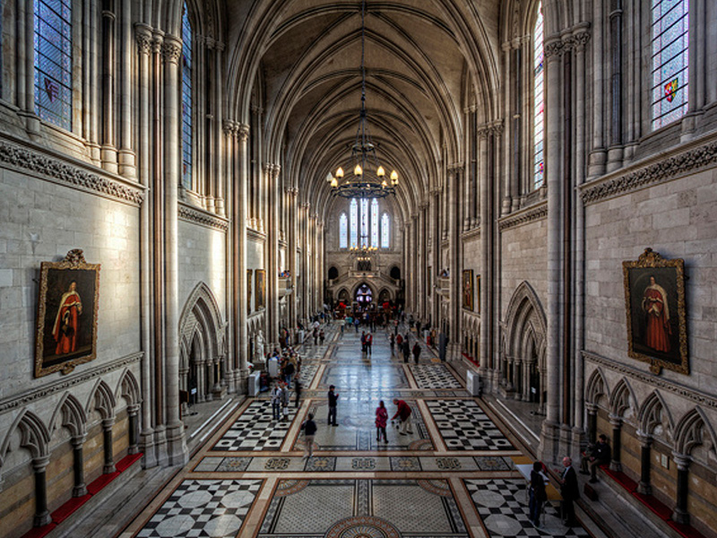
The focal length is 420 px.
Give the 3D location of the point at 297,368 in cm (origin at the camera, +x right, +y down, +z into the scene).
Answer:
(-266, 429, 1811)

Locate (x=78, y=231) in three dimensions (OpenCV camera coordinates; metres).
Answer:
(-4.89, -0.65, 7.30)

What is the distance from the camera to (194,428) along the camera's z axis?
11344mm

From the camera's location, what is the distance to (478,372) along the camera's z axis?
1591 centimetres

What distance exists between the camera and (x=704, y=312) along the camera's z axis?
5875 mm

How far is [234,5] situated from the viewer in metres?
15.0

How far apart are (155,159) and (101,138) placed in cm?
122

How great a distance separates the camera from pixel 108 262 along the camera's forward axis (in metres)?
8.12

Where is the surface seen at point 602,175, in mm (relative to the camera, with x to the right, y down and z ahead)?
(5066, -1943, 8672)

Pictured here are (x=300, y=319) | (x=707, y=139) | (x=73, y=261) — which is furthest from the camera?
(x=300, y=319)

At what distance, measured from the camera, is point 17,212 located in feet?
19.8

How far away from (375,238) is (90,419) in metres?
47.6

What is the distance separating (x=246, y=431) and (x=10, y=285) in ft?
24.7

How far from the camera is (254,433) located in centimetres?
1162

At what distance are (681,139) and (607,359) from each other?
164 inches

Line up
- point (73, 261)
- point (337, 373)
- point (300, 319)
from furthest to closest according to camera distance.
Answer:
point (300, 319) > point (337, 373) > point (73, 261)

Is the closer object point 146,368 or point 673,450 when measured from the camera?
point 673,450

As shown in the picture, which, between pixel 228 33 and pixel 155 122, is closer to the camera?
pixel 155 122

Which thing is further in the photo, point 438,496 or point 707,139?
point 438,496

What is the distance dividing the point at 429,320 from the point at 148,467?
2401 centimetres

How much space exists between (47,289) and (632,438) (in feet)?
33.7

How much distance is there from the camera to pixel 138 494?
8.20 m

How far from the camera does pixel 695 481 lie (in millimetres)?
6188
